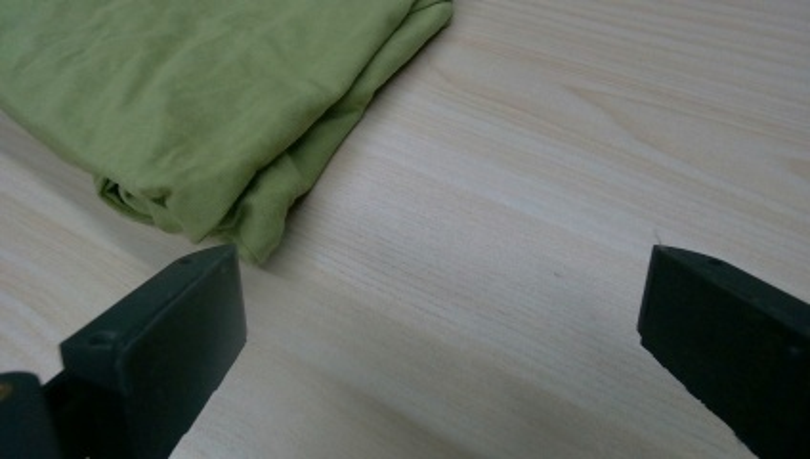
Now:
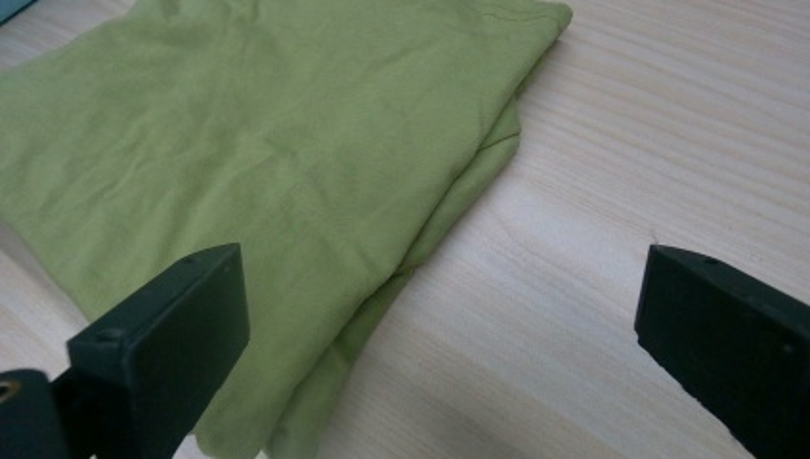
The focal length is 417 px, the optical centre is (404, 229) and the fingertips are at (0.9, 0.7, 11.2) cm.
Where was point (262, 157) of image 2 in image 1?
[221, 32]
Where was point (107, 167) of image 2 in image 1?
[75, 40]
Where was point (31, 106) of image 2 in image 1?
out of view
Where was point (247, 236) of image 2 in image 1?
[209, 79]
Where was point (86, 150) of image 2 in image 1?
[54, 28]
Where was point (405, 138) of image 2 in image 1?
[348, 5]
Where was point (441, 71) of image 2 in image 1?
out of view
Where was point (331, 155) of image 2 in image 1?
[283, 24]
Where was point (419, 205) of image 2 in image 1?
[362, 43]
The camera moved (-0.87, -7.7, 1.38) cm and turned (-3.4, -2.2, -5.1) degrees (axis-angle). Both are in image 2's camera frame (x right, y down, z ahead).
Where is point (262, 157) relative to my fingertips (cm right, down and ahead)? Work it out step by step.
In image 1: (221, 32)
Lens distortion: small
Without the rotation = (221, 32) rotated by (3.4, 2.2, 5.1) degrees = (254, -11)
Disparity in y = -11 - 157 = -168 px
Pixels from centre = -11 - 229 = -240 px
Depth = (focal length * move down - pixels from centre * move ahead) / disparity = (417 * (-7.7) - (-240) * 1.38) / (-168) = (-3210.9 - (-331.2)) / (-168) = -2879.7 / (-168) = 17.1 cm
Right of the camera = (x - centre x) * depth / focal length = (262 - 404) * 17.1 / 417 = -5.8 cm
Down from the camera = (y - centre y) * depth / focal length = (157 - 229) * 17.1 / 417 = -3.0 cm
From the fingertips = (right, down, depth) - fingertips = (-5.8, -3.0, 17.1) - (0.9, 0.7, 11.2) = (-6.7, -3.7, 5.9) cm
Between the fingers? no
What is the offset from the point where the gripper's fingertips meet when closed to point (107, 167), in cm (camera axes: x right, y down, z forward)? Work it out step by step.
In image 1: (75, 40)
Lens distortion: small
Without the rotation = (75, 40) rotated by (3.4, 2.2, 5.1) degrees = (110, -13)
Disparity in y = -13 - 167 = -180 px
Pixels from centre = -13 - 229 = -242 px
Depth = (focal length * move down - pixels from centre * move ahead) / disparity = (417 * (-7.7) - (-242) * 1.38) / (-180) = (-3210.9 - (-333.96)) / (-180) = -2876.94 / (-180) = 16.0 cm
Right of the camera = (x - centre x) * depth / focal length = (107 - 404) * 16.0 / 417 = -11.4 cm
Down from the camera = (y - centre y) * depth / focal length = (167 - 229) * 16.0 / 417 = -2.4 cm
From the fingertips = (right, down, depth) - fingertips = (-11.4, -2.4, 16.0) - (0.9, 0.7, 11.2) = (-12.3, -3.1, 4.8) cm
Between the fingers? no
